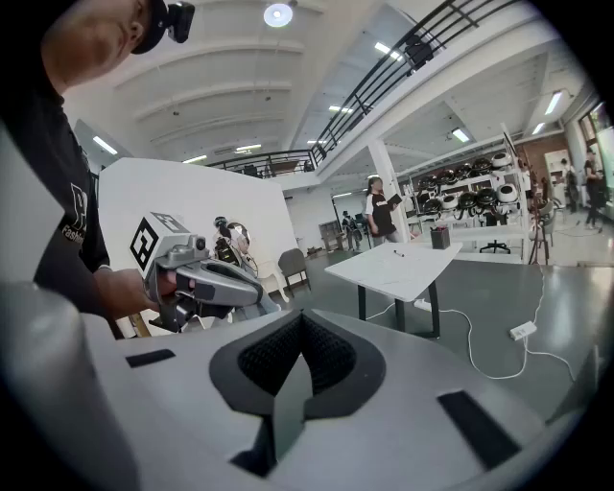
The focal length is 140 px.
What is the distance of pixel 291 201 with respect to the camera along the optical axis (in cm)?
505.0

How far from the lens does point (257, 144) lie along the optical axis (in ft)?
20.067

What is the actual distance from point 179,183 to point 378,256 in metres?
3.070

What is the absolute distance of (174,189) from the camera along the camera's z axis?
191.1cm

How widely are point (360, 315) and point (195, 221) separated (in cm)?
263.6

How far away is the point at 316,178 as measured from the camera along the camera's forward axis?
457.9 cm

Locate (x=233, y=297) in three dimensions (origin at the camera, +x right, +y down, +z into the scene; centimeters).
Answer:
(-8.5, 6.8, 15.8)

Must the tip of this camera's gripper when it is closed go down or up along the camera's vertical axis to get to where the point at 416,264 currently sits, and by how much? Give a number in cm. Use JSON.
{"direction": "down", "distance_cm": 7.0}

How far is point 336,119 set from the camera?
129.81 inches

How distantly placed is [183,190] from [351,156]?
350.7cm

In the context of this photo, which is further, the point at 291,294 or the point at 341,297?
the point at 291,294

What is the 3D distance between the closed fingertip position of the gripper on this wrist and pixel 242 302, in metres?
0.087

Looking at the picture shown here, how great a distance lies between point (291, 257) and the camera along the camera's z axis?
2.272 m

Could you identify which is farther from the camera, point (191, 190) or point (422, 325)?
point (191, 190)

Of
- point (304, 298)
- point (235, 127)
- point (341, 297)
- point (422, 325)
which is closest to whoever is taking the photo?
point (422, 325)

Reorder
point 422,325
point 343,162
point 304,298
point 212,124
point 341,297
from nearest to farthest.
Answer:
point 422,325 → point 341,297 → point 304,298 → point 343,162 → point 212,124

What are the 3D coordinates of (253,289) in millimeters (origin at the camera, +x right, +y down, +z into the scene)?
(-63, 60, 172)

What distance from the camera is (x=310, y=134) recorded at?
5.668 m

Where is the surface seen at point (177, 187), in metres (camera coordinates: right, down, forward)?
(-2.167, -0.929, 1.943)

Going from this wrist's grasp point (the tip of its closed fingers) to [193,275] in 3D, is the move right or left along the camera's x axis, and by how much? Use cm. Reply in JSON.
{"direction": "left", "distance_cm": 13.1}

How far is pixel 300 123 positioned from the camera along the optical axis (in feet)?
15.046

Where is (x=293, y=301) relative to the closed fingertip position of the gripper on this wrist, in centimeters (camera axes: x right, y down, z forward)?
(-17.4, 93.9, 217.3)

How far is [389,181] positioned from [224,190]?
9.829ft

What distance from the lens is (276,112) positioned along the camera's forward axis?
4.700m

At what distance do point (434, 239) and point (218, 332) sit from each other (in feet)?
3.578

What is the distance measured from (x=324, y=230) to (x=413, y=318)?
14.102 feet

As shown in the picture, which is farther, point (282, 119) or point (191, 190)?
point (282, 119)
